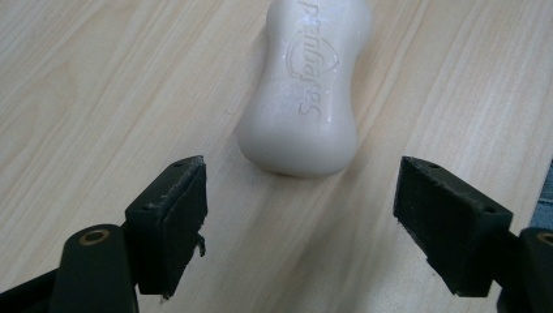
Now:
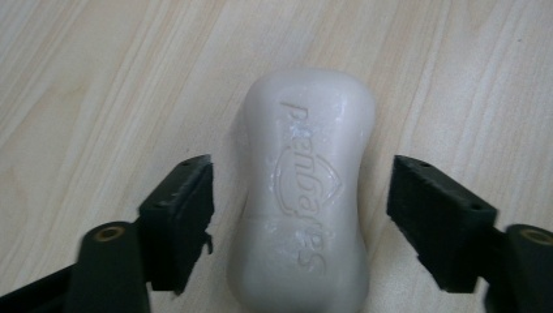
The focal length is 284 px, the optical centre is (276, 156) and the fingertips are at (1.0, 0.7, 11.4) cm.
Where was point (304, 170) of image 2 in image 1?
[311, 48]
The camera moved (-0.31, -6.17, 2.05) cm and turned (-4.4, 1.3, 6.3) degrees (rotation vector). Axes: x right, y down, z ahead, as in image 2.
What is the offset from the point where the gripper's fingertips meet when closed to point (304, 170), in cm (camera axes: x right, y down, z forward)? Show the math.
Match in image 1: (311, 48)
Lens distortion: small
Corrected for the turn = (311, 48) rotated by (4.4, -1.3, -6.3) degrees = (292, 20)
Disparity in y = 20 - 170 = -150 px
Pixels from centre = 20 - 156 = -136 px
Depth = (focal length × move down - pixels from centre × move ahead) / disparity = (284 × (-6.17) - (-136) × 2.05) / (-150) = (-1752.28 - (-278.8)) / (-150) = -1473.48 / (-150) = 9.8 cm
Right of the camera = (x - centre x) × depth / focal length = (304 - 276) × 9.8 / 284 = 1.0 cm
Down from the camera = (y - centre y) × depth / focal length = (170 - 156) × 9.8 / 284 = 0.5 cm
Offset = (right, down, depth) - fingertips = (1.0, 0.5, 9.8) - (1.0, 0.7, 11.4) = (0.0, -0.2, -1.6) cm
Would closing now pinch that exact spot? yes
